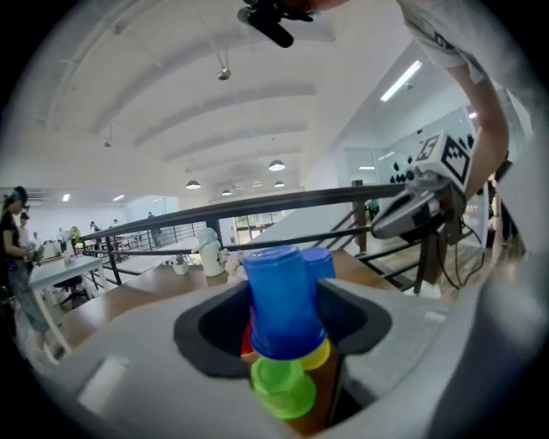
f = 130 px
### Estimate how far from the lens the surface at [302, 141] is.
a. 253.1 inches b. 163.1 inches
b

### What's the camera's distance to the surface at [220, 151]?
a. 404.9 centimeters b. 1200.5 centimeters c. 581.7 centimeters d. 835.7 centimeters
a

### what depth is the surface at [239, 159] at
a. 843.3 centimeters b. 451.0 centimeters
b

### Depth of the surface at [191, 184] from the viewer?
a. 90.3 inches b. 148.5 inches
b

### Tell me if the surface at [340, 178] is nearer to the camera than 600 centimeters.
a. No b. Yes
b

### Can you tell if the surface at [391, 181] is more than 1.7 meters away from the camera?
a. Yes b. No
a

